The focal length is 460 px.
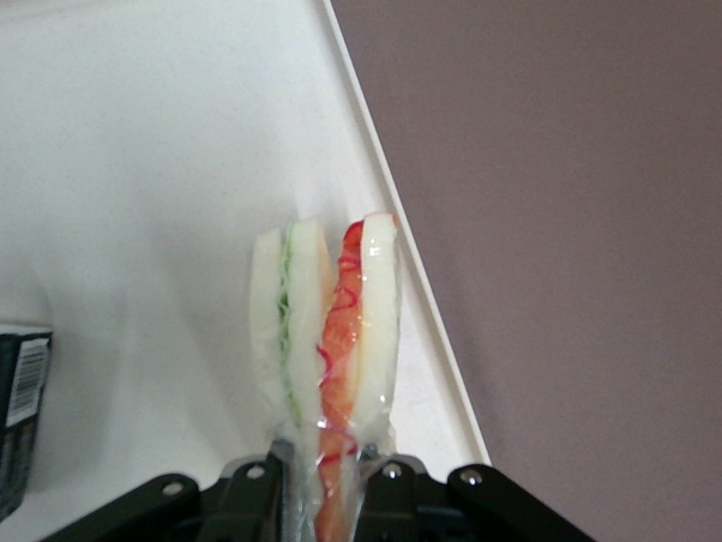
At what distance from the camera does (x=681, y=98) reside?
248mm

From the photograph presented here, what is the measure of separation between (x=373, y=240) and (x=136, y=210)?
0.12 meters

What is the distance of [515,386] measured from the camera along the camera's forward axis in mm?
227

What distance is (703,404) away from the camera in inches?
9.50

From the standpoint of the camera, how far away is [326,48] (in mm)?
221

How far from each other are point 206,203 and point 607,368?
0.21m

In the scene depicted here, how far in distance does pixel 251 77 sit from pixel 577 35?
170 millimetres

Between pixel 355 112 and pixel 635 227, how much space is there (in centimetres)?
15.6

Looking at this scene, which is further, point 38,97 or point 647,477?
point 647,477

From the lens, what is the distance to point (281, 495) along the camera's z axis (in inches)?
4.48

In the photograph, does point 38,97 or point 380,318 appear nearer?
point 380,318

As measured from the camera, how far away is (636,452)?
235 millimetres

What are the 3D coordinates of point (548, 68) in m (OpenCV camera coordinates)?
(0.097, -0.105, 0.238)

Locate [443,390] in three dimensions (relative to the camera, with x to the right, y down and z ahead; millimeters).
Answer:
(39, 57, 221)

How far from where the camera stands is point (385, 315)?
151mm

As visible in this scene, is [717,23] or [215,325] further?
[717,23]

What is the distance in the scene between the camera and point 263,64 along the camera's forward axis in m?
0.22

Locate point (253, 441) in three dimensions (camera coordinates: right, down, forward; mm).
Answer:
(-48, 77, 207)

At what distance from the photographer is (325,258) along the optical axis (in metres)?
0.16

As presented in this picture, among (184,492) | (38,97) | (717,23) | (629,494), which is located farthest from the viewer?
(717,23)

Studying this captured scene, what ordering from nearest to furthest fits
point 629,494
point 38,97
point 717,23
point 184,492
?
point 184,492 → point 38,97 → point 629,494 → point 717,23

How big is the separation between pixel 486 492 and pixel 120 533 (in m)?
0.07

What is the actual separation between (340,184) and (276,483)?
0.14 metres
